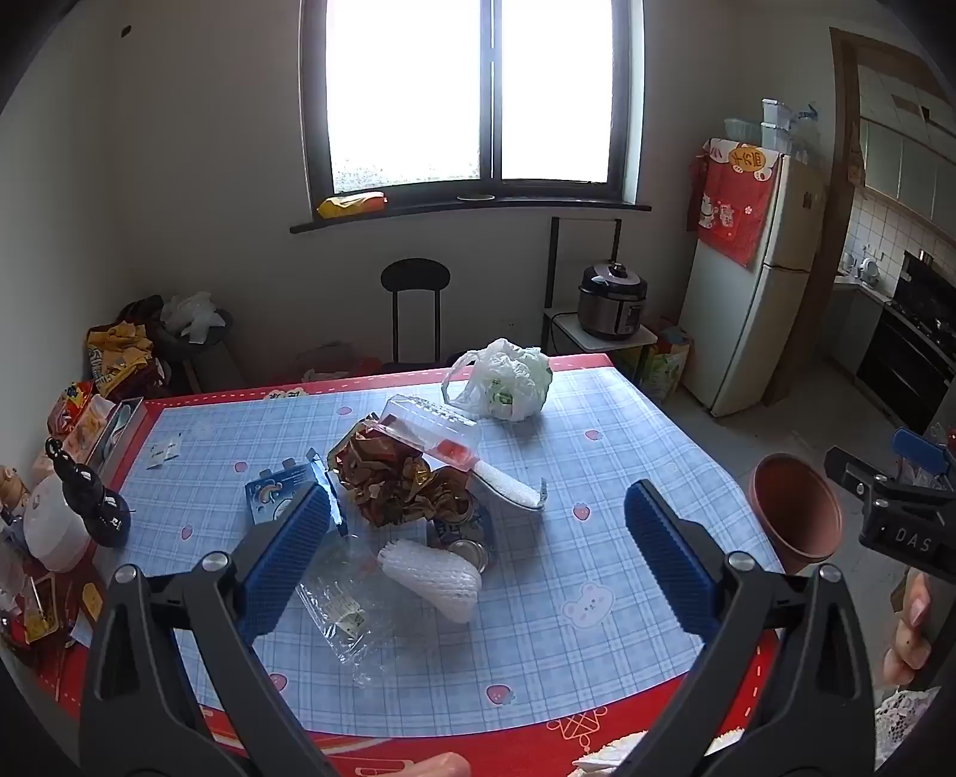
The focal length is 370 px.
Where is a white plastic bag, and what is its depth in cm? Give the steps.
Location: (502, 379)
Edges: (486, 418), (508, 341)
Span in pixels = √((508 − 486)² + (418 − 341)²) = 80 px
Real span ≈ 14.4 cm
Distance = focal length × real span / span in pixels = 370 × 14.4 / 80 = 66.6 cm
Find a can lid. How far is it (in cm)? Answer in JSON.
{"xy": [469, 554], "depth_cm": 41.3}
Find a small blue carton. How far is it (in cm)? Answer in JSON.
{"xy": [281, 492], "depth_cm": 45.5}
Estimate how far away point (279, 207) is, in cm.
107.0
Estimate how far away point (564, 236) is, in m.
1.492
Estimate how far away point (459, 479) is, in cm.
45.4
